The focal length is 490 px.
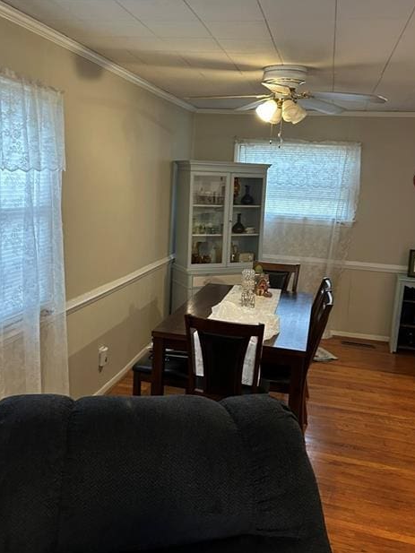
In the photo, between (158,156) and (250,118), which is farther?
(250,118)

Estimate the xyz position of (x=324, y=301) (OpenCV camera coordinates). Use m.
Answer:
(0.73, 0.15, 3.08)

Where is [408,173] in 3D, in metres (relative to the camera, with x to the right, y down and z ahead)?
(1.98, -1.02, 4.88)

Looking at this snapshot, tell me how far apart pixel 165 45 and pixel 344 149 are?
9.11 ft

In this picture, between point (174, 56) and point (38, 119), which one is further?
point (174, 56)

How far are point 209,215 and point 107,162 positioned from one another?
1749mm

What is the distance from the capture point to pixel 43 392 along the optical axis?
266 centimetres

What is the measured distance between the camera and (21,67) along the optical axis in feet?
7.52

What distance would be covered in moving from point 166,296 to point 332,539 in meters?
2.94

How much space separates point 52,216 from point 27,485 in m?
1.78

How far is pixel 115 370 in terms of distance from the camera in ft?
12.4

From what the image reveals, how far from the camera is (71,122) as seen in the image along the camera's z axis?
2.78 meters

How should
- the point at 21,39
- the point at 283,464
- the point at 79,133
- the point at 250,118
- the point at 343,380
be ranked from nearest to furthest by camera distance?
the point at 283,464, the point at 21,39, the point at 79,133, the point at 343,380, the point at 250,118

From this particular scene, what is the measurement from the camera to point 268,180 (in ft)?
16.9

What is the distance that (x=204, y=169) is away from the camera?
4.62m

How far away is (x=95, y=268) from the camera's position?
10.8 feet

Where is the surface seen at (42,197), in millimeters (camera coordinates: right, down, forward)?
(-849, -407, 2509)

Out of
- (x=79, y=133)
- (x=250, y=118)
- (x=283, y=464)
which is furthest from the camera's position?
(x=250, y=118)

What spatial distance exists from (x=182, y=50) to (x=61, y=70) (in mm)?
682

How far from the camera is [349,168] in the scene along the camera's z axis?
494cm

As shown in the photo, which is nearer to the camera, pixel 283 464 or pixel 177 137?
pixel 283 464

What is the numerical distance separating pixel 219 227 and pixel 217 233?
65mm

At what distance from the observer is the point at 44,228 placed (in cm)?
255
